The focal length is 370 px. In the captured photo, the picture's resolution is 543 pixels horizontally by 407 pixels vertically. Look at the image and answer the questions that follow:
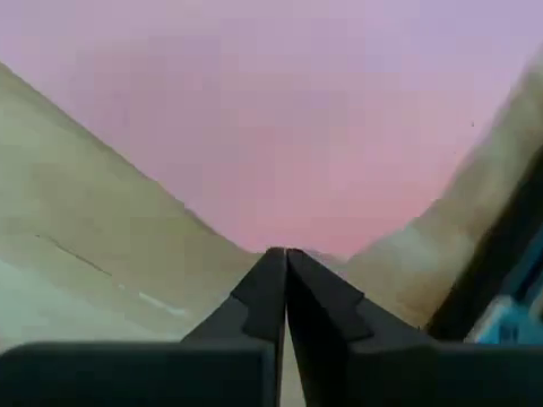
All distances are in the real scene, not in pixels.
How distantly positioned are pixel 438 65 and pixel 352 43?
37mm

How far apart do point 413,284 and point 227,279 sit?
8.0cm

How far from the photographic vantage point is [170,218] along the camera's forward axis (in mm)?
129

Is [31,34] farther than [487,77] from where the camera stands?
No

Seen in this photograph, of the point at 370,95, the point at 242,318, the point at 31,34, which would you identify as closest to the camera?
the point at 242,318

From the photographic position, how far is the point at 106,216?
12.4 cm

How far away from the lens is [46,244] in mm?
120

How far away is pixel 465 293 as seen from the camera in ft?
0.534

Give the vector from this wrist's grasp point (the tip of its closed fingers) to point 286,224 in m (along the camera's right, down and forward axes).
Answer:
(0.000, -0.011, 0.030)

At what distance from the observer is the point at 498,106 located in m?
0.155

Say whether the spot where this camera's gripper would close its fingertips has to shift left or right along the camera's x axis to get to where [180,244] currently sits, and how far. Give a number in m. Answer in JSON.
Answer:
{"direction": "left", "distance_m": 0.039}

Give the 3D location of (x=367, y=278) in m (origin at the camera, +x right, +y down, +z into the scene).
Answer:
(0.039, 0.031, 0.153)

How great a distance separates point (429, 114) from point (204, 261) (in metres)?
0.104

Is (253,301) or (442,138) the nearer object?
(253,301)

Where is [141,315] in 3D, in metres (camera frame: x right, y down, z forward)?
(-0.048, 0.041, 0.132)

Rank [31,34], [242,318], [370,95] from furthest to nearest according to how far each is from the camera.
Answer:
[370,95] → [31,34] → [242,318]

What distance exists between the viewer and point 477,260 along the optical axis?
0.165m

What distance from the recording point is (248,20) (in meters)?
0.124

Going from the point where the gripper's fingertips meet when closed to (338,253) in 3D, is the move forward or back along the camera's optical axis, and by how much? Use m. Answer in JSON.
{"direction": "forward", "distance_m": 0.037}

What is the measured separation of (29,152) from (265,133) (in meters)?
0.078

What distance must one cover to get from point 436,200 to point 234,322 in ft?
0.397

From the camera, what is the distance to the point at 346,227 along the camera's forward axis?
0.479ft

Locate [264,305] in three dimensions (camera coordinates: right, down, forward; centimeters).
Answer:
(-0.1, 1.9, 6.7)

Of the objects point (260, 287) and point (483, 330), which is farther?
point (483, 330)

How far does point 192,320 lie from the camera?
137 millimetres

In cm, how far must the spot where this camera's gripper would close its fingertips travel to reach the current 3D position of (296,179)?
3.9

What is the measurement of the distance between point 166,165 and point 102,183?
0.073 feet
